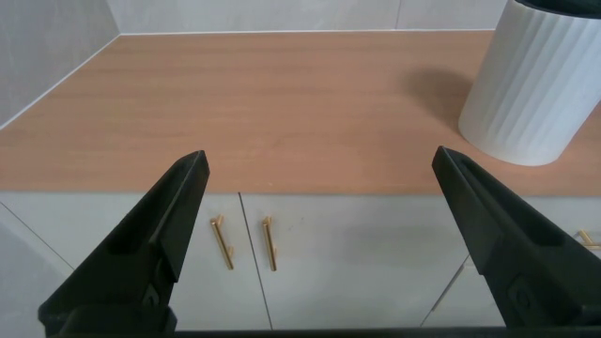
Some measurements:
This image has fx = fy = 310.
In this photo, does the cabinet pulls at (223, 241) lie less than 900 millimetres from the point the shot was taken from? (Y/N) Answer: Y
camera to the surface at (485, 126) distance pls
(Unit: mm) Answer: The surface at (485, 126) sits about 453 millimetres away.
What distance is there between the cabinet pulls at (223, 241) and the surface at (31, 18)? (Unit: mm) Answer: It's about 594 millimetres.
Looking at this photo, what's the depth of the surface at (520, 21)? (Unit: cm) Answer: 36.8 centimetres from the camera.
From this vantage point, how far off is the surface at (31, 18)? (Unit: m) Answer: That's 0.605 metres.
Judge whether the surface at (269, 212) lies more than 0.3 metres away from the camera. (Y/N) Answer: Y
